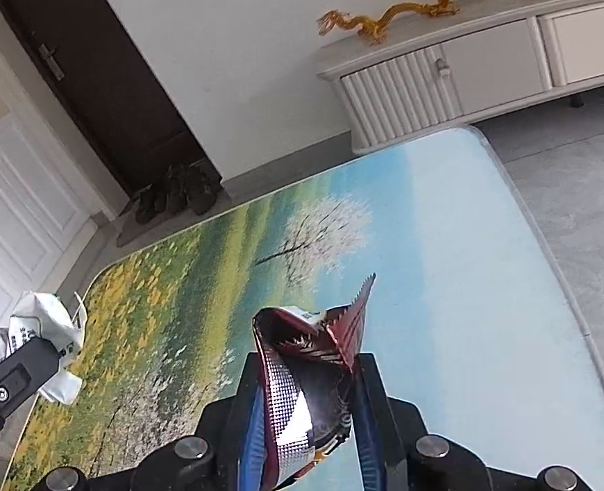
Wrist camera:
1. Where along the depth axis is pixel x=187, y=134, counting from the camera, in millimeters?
roughly 2195 mm
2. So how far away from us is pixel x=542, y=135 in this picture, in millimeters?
roughly 1119 mm
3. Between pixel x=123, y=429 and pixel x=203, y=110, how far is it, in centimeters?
roughly 137.9 cm
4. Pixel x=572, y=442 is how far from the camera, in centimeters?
roughly 17.3 cm
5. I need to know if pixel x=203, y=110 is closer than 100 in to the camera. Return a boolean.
true
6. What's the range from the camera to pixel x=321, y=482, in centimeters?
roughly 22.8 cm
